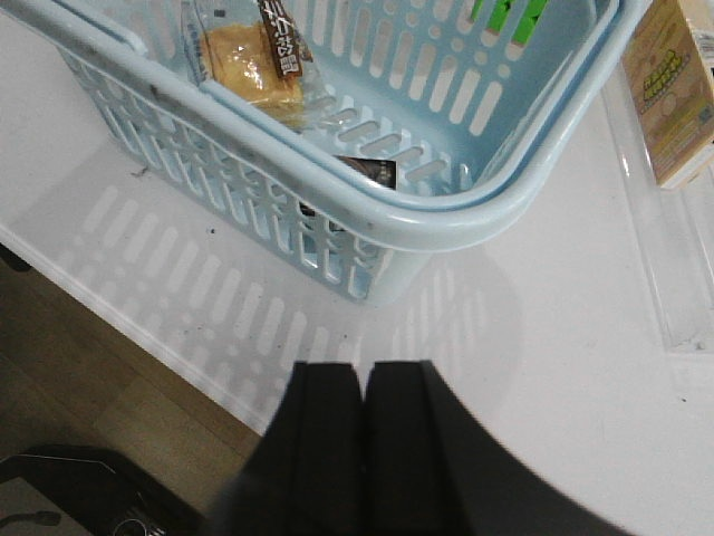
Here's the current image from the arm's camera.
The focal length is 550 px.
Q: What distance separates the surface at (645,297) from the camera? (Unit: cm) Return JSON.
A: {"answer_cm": 42.2}
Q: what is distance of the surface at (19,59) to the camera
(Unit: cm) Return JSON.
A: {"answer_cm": 45.6}
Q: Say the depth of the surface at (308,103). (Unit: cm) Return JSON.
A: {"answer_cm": 42.0}
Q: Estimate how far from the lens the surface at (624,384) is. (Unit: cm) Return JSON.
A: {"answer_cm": 38.9}
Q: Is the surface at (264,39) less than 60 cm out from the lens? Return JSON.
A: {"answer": true}
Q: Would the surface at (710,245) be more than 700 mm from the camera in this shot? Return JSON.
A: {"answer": false}
